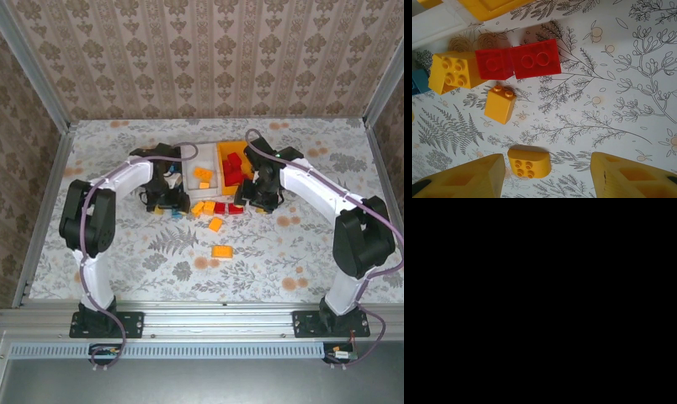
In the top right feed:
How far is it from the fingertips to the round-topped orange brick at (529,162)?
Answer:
about 5 inches
